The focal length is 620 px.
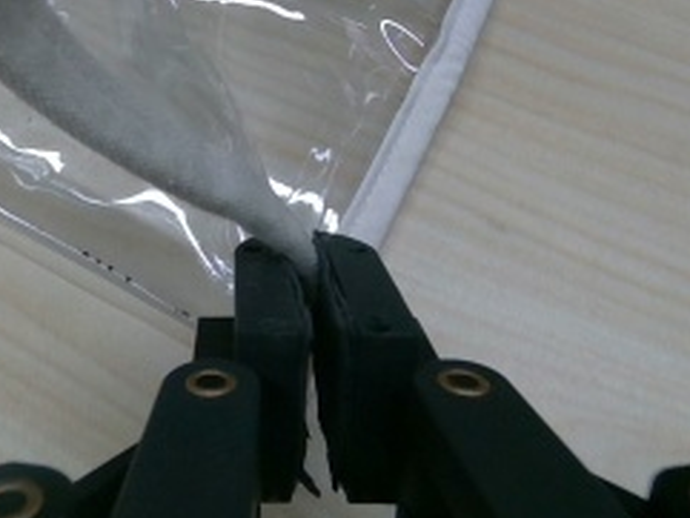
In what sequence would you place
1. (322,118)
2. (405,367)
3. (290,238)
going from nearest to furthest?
1. (405,367)
2. (290,238)
3. (322,118)

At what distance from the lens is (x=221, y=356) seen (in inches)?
3.08

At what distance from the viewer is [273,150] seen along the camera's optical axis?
149 mm

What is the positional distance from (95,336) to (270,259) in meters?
0.041

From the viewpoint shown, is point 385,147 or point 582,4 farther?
point 582,4

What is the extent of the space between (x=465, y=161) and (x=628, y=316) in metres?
0.050

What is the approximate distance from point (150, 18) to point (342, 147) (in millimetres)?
67

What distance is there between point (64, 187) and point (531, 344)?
4.13 inches

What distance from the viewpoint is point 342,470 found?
0.259ft

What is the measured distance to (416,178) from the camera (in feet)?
0.496

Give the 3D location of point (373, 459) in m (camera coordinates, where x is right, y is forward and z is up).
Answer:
(0.003, 0.078, -0.025)

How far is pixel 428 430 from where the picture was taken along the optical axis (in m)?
0.068

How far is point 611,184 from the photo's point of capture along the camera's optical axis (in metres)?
0.163

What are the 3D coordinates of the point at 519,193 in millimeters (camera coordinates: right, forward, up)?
(41, 157, 16)

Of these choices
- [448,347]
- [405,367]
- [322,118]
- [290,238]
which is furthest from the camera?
[322,118]

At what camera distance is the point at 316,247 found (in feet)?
0.334

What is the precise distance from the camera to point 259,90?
0.161 metres

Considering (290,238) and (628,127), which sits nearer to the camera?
(290,238)

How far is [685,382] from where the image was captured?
0.462 feet

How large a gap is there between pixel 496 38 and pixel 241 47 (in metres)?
0.072

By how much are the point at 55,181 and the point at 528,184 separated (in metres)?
0.111

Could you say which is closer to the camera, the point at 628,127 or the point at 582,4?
the point at 628,127

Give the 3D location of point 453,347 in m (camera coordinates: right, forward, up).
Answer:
(0.022, 0.135, -0.018)
